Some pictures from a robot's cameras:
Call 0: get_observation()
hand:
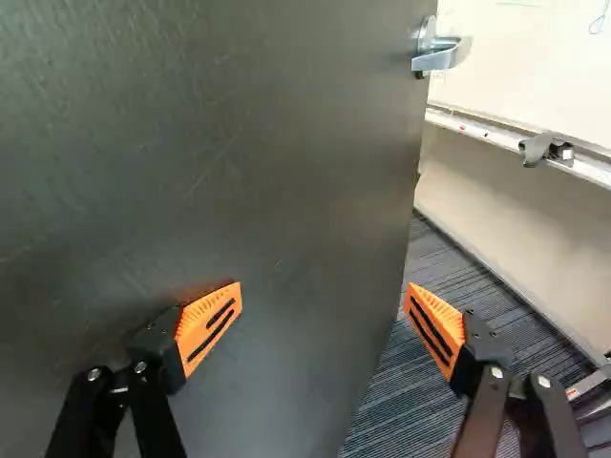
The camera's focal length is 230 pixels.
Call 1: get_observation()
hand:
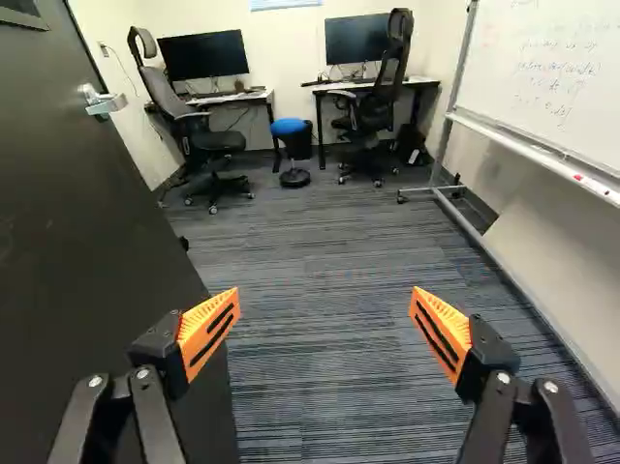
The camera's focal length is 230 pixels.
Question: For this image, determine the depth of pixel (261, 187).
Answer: That's 2364 mm.

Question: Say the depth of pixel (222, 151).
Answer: Maybe 1808 mm.

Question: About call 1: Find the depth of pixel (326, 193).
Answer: About 2177 mm.

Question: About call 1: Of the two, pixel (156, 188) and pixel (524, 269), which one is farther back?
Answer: pixel (156, 188)

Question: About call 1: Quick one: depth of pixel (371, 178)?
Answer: Approximately 2344 mm.

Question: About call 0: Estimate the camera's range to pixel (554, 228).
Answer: Estimated at 831 mm.

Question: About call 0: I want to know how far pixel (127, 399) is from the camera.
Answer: Pixel (127, 399) sits about 100 mm away.

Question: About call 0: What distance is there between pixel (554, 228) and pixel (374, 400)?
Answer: Around 934 mm, point to point.

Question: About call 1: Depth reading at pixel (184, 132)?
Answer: Roughly 1686 mm.

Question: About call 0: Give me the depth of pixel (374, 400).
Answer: 830 mm from the camera.

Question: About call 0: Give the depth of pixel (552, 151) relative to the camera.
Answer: Maybe 648 mm.

